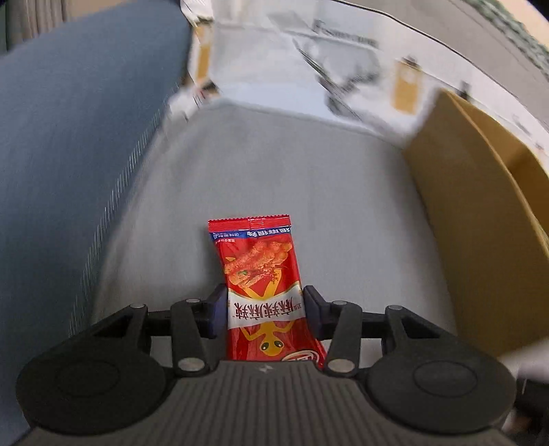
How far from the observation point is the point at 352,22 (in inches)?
13.76

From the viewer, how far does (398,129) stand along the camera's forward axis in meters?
0.40

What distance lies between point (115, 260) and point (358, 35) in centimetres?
53.1

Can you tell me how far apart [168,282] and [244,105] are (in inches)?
11.26

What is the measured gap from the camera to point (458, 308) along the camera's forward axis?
0.21 metres

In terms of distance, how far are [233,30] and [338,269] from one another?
1.457 feet

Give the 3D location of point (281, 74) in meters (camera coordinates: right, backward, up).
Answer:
(0.025, -0.405, 0.282)

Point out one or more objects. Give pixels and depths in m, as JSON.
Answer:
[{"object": "red snack packet", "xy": [263, 271], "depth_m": 0.155}, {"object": "blue cushion", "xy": [68, 137], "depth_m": 0.109}]

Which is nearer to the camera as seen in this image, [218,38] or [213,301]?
[213,301]

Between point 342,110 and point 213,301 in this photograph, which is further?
point 342,110

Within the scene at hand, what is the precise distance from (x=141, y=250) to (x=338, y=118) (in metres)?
0.34

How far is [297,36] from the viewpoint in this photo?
1.238ft

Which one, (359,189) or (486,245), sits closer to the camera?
(486,245)

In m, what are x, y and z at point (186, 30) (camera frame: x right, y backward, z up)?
(-0.116, -0.270, 0.285)

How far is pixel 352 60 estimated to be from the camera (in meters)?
0.40

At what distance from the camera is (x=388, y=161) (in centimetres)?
33.4

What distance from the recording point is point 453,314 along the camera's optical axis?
212 mm

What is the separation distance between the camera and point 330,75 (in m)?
0.42
